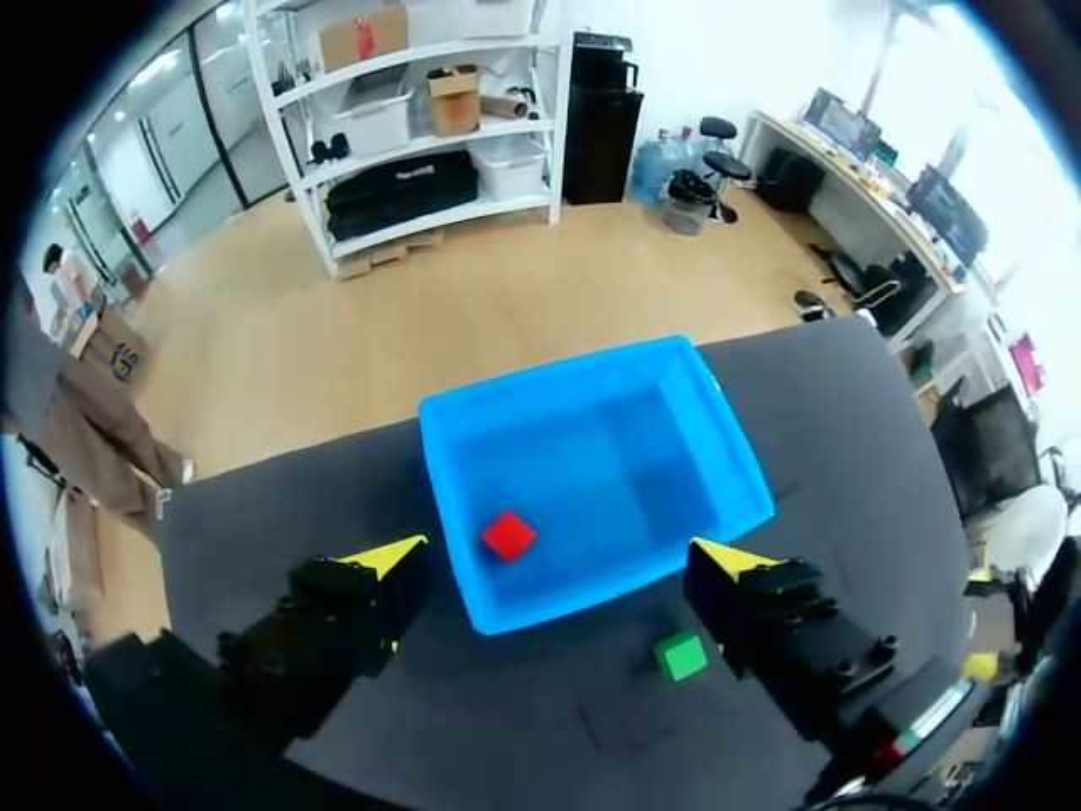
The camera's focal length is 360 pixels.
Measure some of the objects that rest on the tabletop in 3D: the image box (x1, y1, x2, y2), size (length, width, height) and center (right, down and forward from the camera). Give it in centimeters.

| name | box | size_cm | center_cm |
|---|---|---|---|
| green cube | [654, 630, 708, 681] | [3.9, 3.4, 2.9] | [10.6, 19.7, 21.5] |

